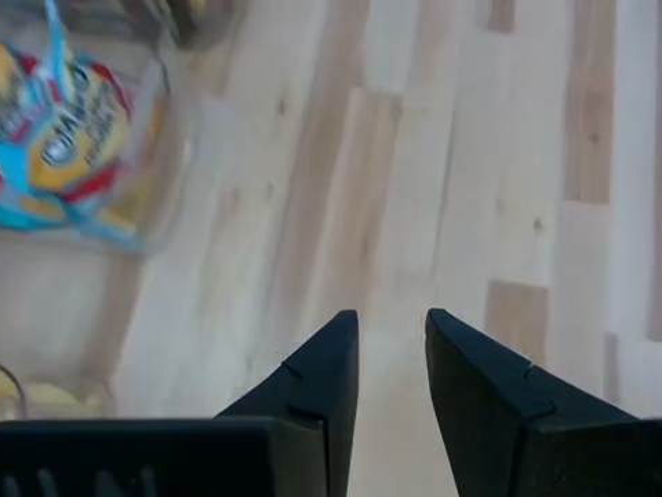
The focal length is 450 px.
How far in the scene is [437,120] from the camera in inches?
14.78

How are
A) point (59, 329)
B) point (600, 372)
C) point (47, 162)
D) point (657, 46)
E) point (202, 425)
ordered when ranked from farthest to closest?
1. point (657, 46)
2. point (59, 329)
3. point (600, 372)
4. point (47, 162)
5. point (202, 425)

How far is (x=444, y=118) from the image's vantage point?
376mm

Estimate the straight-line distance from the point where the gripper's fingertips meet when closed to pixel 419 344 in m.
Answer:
0.229

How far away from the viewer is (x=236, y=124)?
0.386 meters

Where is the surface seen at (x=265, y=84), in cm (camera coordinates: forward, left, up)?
(39.5, 5.7, 14.3)

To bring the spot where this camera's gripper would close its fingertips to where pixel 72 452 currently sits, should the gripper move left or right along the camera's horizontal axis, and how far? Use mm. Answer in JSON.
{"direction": "left", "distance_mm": 35}

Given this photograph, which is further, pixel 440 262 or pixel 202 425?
pixel 440 262

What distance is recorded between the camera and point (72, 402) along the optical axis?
12.38 inches

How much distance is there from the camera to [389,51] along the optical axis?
398 millimetres

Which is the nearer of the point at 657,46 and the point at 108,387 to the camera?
the point at 108,387

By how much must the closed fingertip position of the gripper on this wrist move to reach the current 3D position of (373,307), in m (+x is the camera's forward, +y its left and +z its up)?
(0.227, -0.017, -0.024)

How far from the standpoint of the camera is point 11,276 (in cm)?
35.8

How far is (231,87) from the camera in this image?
396 millimetres

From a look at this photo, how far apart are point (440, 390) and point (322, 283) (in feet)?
0.833

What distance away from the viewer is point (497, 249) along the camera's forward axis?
1.122 ft

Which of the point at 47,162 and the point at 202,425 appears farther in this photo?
the point at 47,162

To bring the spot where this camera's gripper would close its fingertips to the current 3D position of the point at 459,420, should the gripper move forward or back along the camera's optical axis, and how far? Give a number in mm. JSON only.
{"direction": "back", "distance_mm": 28}

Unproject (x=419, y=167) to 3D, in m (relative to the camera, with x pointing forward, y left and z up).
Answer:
(0.365, -0.073, 0.066)

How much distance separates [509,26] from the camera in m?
0.397

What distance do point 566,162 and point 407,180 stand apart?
0.132 meters

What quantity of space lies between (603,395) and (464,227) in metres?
0.157

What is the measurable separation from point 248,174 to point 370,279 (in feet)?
0.435

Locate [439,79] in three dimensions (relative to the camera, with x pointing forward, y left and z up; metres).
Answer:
(0.387, -0.095, 0.147)

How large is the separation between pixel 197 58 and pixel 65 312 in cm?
24.3

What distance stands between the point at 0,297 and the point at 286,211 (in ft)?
0.757

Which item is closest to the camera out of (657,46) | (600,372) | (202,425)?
(202,425)
